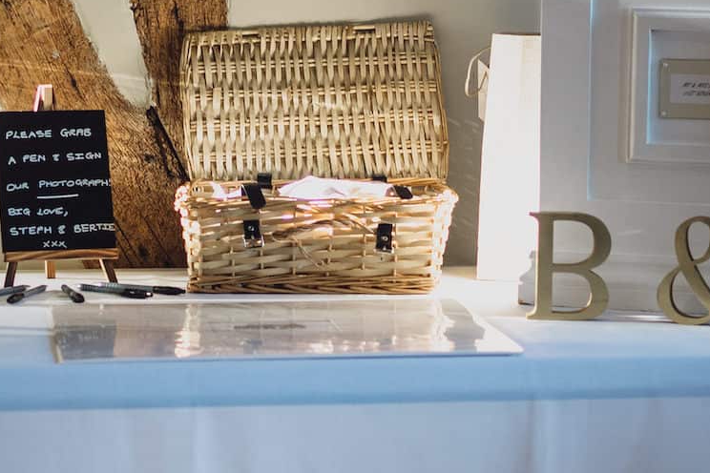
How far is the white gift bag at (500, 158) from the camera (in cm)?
226.8
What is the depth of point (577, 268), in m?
1.939
